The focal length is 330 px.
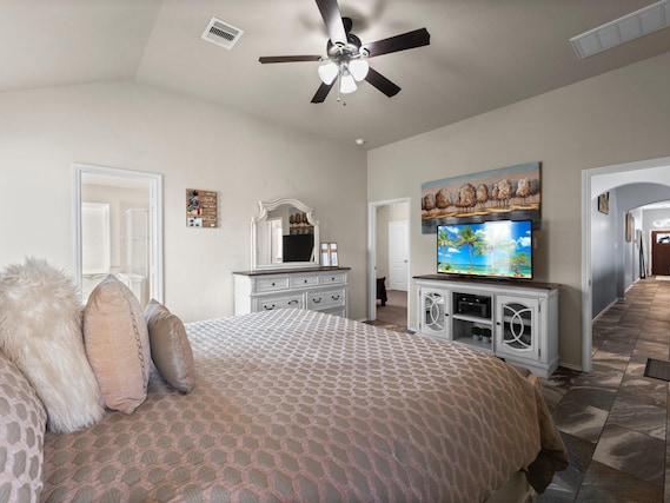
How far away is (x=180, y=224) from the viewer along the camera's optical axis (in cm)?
350

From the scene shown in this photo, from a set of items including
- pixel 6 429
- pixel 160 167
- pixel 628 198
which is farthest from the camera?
pixel 628 198

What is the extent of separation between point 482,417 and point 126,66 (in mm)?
3655

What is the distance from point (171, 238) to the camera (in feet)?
11.3

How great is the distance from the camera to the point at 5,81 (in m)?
2.47

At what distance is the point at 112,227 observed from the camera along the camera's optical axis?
4.71 m

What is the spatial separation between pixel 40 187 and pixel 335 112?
2925 mm

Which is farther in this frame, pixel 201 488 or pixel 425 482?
pixel 425 482

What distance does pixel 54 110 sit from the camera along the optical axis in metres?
2.81

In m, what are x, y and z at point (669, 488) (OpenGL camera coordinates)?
(1.72, -1.22, -1.68)

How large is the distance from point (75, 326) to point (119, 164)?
2.62m

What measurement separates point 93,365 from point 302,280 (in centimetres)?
301

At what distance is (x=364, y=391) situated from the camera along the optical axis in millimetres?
1178

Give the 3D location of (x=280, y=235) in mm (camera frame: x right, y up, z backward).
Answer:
(-706, 215, -4281)

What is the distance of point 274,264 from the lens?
4211 millimetres

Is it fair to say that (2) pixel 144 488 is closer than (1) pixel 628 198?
Yes

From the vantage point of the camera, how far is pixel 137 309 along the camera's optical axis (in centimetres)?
125

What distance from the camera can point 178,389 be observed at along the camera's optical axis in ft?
3.95

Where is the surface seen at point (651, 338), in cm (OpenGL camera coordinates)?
(403, -111, -415)

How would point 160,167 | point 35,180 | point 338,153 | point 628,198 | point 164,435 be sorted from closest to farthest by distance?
point 164,435
point 35,180
point 160,167
point 338,153
point 628,198

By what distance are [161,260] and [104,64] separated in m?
1.77

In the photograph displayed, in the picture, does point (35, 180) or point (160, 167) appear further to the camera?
point (160, 167)

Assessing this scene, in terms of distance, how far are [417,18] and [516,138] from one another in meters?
2.03
